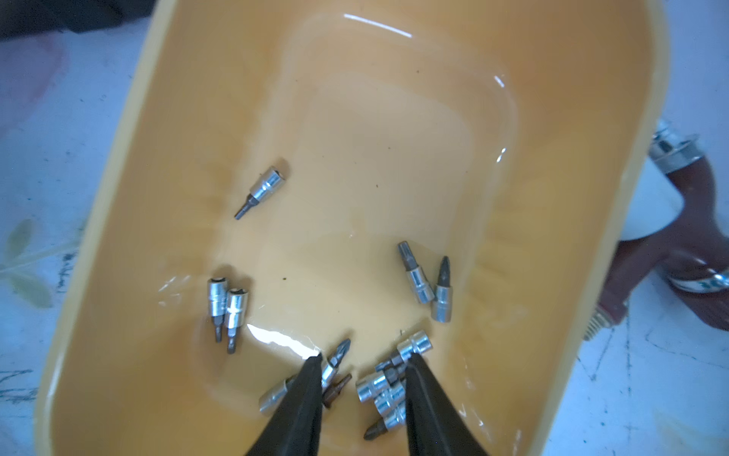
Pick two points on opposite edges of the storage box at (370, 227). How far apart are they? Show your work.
Actual size ~ 17.4 cm
Endpoints: (87, 227), (620, 227)
Size in pixels = 620 - 87 = 533 px
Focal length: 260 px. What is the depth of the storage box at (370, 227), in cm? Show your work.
Distance from the camera = focal length * actual size / size in pixels = 260 * 17.4 / 533 = 8.5 cm
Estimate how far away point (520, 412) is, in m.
0.091
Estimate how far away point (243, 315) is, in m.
0.142
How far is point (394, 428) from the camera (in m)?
0.141
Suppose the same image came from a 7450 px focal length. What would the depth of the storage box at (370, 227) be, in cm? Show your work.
Distance from the camera = focal length * actual size / size in pixels = 7450 * 17.4 / 533 = 243.2 cm
